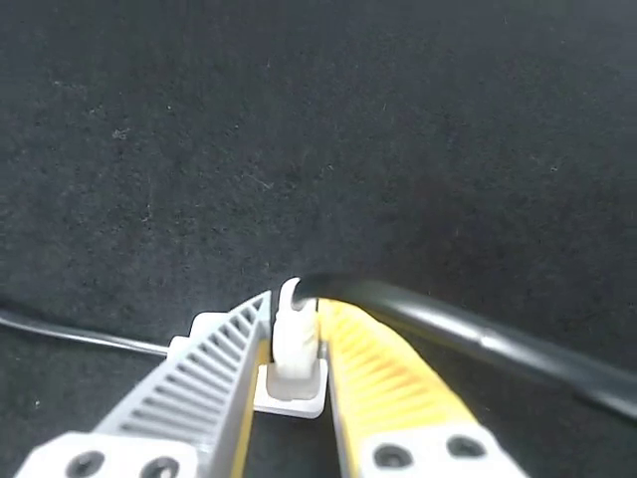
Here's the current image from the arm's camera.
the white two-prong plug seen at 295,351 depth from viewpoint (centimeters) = 11.5
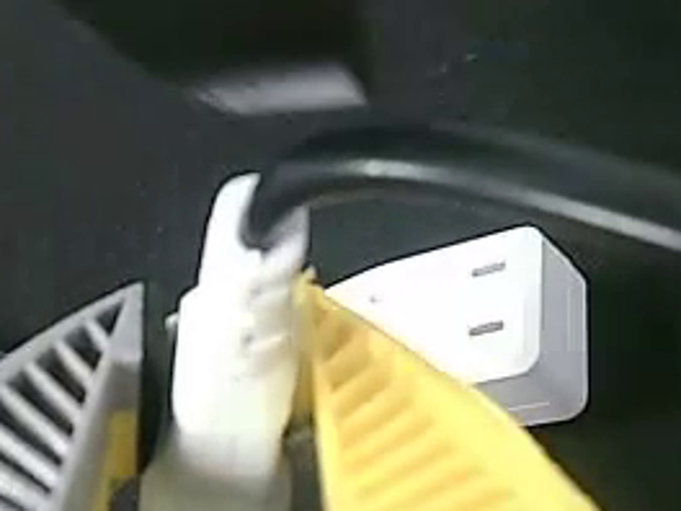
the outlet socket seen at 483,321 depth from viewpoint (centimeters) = 20.5
